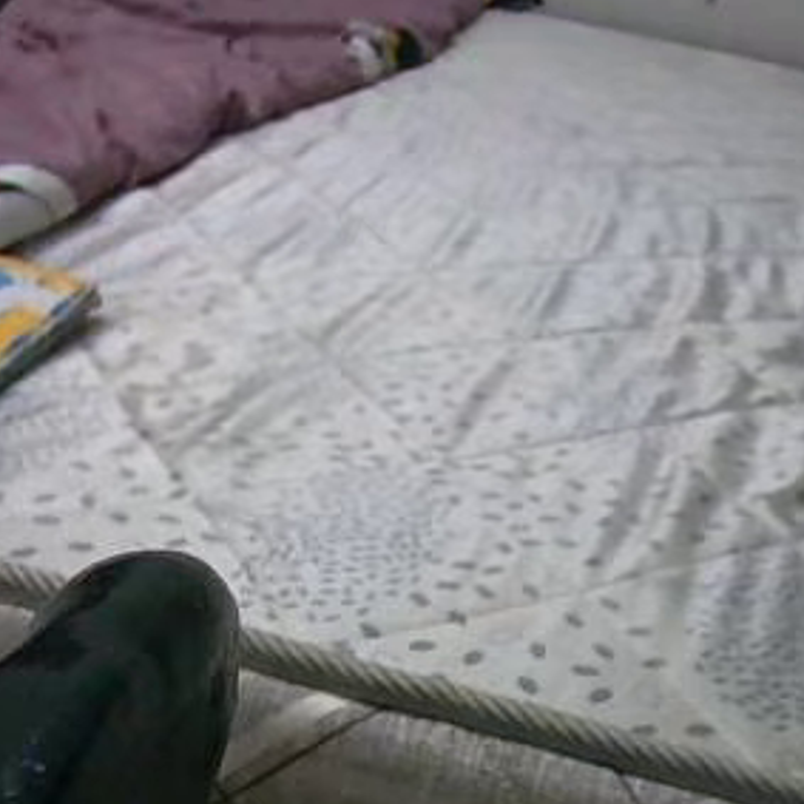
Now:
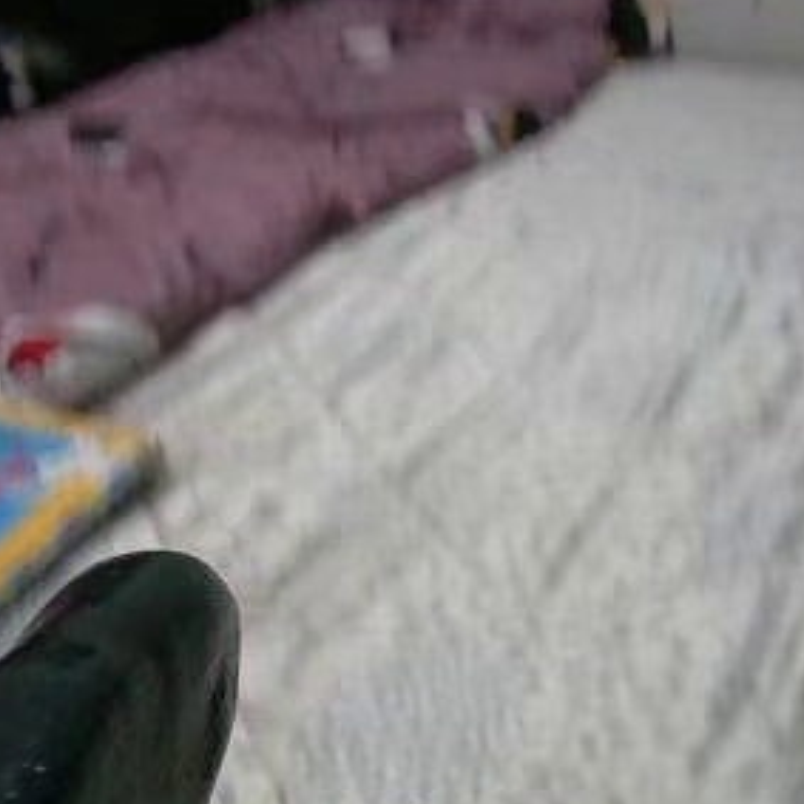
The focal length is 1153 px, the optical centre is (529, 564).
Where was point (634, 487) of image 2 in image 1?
[528, 363]
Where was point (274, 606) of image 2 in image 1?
[217, 432]
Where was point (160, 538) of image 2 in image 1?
[102, 374]
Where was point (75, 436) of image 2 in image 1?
[11, 273]
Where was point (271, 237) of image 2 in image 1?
[174, 121]
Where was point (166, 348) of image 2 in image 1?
[80, 210]
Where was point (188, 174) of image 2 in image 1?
[86, 53]
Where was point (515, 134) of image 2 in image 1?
[398, 60]
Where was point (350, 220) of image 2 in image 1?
[246, 116]
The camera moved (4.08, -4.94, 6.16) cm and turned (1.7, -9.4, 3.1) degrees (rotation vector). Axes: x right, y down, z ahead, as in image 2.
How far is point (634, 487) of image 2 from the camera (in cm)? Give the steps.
In image 1: (528, 363)
Lens distortion: small
Corrected for the turn = (528, 363) rotated by (-1.7, 9.4, -3.1) degrees = (708, 391)
Disparity in y = 391 - 487 = -96 px
Pixels from centre = 391 - 564 = -173 px
Depth = (focal length * move down - pixels from centre * move ahead) / disparity = (1153 * (-4.94) - (-173) * 6.16) / (-96) = (-5695.82 - (-1065.68)) / (-96) = -4630.14 / (-96) = 48.2 cm
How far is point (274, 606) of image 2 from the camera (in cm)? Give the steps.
In image 1: (217, 432)
Lens distortion: small
Corrected for the turn = (217, 432) rotated by (-1.7, 9.4, -3.1) degrees = (408, 482)
Disparity in x = 408 - 274 = 134 px
Pixels from centre = 408 - 529 = -121 px
Depth = (focal length * move right - pixels from centre * move ahead) / disparity = (1153 * 4.08 - (-121) * 6.16) / 134 = (4704.24 - (-745.36)) / 134 = 5449.6 / 134 = 40.7 cm
